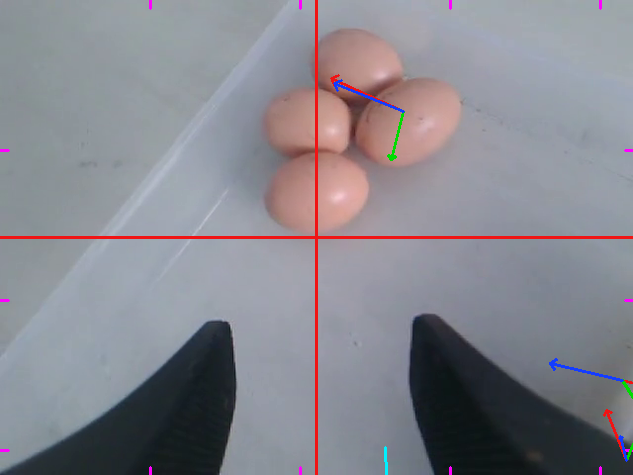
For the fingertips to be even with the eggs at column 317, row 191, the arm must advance 139 mm.
